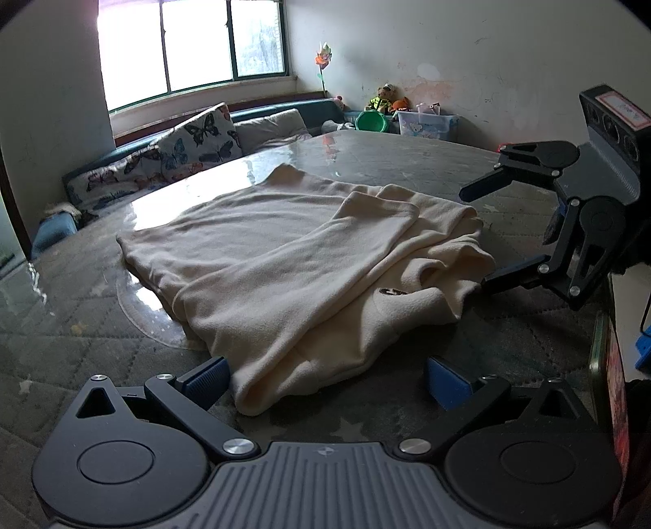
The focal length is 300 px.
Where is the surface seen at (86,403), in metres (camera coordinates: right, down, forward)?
(-0.070, 0.034, 0.062)

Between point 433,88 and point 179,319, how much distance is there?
236.9 centimetres

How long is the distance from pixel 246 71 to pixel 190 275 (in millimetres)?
3075

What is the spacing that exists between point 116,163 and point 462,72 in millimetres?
2307

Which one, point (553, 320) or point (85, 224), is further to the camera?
point (85, 224)

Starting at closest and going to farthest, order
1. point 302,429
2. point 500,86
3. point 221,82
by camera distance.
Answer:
point 302,429 < point 500,86 < point 221,82

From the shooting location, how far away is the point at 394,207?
0.894ft

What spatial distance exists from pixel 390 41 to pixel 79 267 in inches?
100.50

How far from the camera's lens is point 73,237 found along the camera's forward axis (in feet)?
1.217

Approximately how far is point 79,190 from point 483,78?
2.590m

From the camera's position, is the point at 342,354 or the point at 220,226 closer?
the point at 342,354

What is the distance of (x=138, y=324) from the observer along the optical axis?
193 mm

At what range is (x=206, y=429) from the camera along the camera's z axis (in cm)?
6.4

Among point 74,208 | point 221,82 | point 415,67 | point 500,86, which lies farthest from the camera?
point 221,82

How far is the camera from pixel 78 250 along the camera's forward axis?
1.064 ft

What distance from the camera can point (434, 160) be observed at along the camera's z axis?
49.4 cm

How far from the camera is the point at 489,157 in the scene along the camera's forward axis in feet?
1.753

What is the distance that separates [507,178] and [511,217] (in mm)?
90

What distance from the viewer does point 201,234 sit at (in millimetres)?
305

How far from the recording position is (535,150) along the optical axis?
204 mm

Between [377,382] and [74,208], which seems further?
[74,208]

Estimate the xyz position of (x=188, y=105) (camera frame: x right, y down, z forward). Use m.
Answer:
(-1.198, -1.560, 2.055)

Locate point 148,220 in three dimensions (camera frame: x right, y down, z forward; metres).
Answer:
(-0.252, -0.093, 0.364)
